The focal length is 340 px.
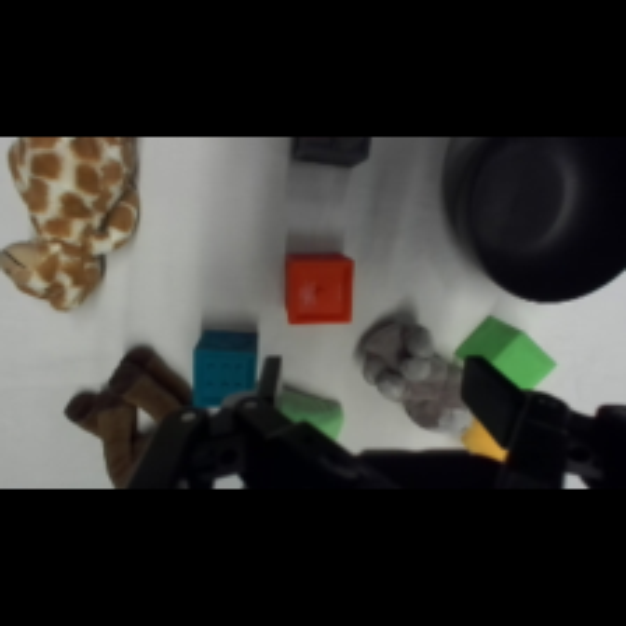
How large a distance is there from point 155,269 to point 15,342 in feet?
0.50

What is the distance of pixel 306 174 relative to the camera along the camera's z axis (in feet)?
1.01

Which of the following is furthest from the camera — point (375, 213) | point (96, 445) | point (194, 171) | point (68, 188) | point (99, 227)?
point (96, 445)

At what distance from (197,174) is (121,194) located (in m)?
0.06

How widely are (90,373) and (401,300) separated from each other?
322 millimetres

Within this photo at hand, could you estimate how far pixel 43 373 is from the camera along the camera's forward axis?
13.08 inches

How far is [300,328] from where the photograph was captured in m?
0.35

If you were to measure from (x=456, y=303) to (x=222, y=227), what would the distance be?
0.823 ft

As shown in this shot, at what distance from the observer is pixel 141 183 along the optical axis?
296mm

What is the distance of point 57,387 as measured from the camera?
33.8 centimetres

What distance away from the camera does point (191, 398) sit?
0.35 metres

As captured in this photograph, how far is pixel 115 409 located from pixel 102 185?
0.659 feet

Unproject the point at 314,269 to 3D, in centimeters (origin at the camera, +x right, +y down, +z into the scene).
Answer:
(0.0, -4.0, 28.0)

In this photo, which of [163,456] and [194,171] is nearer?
[163,456]

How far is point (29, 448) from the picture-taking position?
13.87 inches

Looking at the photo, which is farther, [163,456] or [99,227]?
[99,227]

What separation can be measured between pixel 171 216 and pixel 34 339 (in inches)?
7.04

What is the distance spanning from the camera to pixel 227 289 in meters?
0.33

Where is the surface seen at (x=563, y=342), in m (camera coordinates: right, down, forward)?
(0.285, 0.029, 0.387)

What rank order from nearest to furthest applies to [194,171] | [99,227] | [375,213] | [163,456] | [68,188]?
[163,456] < [68,188] < [99,227] < [194,171] < [375,213]

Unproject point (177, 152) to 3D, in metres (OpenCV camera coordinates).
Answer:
(-0.118, -0.143, 0.292)

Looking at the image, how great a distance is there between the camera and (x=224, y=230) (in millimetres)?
314
